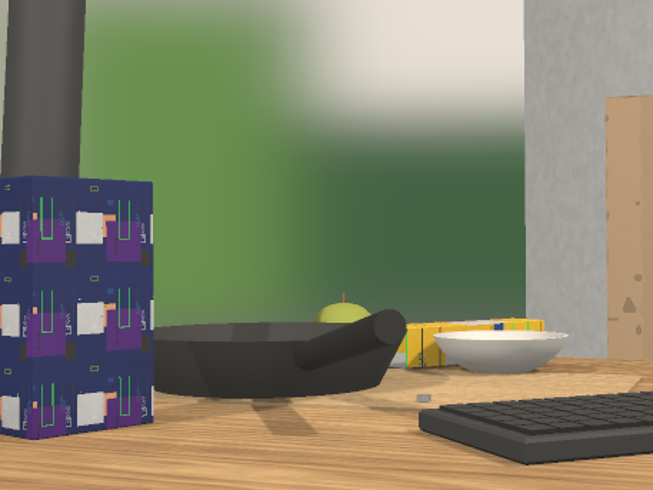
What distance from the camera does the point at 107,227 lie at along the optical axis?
0.73 m

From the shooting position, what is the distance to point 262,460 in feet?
2.00

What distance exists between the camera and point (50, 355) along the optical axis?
0.70 meters

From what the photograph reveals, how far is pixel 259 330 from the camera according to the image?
1065 mm

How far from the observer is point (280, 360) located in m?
0.84

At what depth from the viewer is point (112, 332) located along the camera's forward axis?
732 mm

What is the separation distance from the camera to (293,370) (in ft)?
2.79

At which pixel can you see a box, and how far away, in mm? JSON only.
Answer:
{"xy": [66, 305], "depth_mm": 707}

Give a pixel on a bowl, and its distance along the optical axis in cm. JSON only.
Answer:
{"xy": [500, 350], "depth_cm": 98.4}

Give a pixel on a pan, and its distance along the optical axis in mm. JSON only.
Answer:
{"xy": [276, 360], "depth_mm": 842}

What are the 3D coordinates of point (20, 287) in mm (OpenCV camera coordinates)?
(-187, 26, 700)

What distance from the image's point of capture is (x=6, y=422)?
27.97 inches

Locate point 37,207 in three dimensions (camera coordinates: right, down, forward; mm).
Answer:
(-175, -23, 693)
